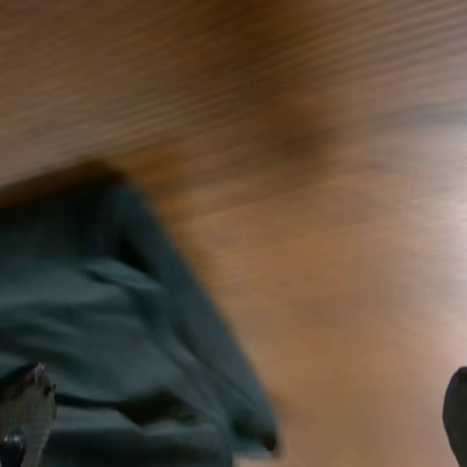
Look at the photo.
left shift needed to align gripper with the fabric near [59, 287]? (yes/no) Yes.
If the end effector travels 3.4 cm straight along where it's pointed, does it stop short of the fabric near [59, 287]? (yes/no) Yes.
